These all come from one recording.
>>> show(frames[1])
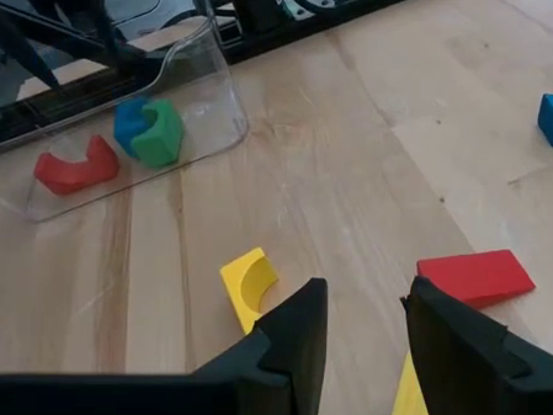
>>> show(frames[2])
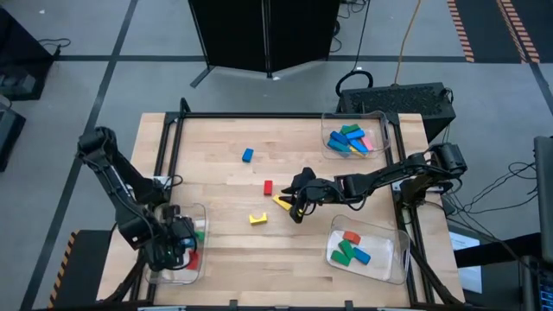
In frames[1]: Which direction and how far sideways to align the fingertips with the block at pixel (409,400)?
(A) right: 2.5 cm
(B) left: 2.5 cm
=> A
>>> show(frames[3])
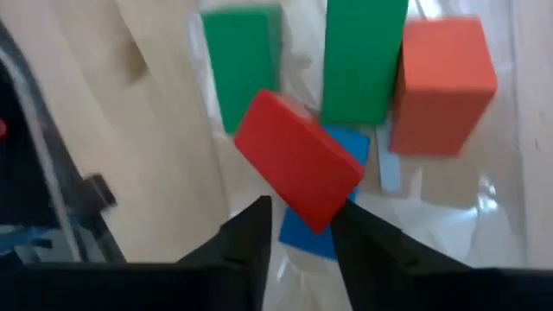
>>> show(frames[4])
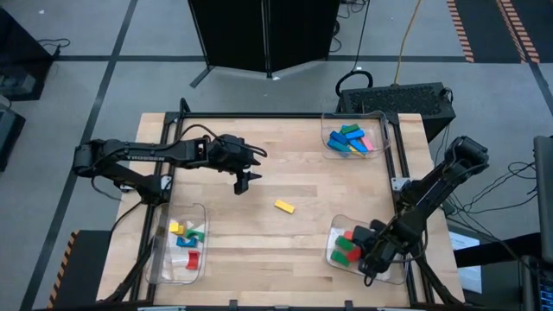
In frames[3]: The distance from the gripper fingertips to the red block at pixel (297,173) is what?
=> 1.8 cm
